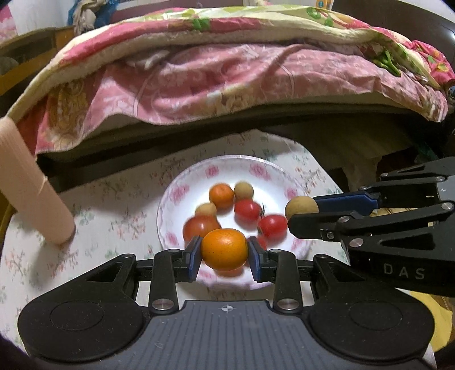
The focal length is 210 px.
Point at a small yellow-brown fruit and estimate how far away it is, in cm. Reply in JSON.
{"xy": [244, 190], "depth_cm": 25.9}
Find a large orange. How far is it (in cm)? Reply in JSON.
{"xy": [223, 247], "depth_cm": 13.4}
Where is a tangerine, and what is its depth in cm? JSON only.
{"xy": [220, 193], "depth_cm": 25.4}
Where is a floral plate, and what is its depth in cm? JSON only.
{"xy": [273, 186], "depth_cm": 27.8}
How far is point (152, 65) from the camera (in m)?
0.22
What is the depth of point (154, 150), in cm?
28.5
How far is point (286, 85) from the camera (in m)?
0.29
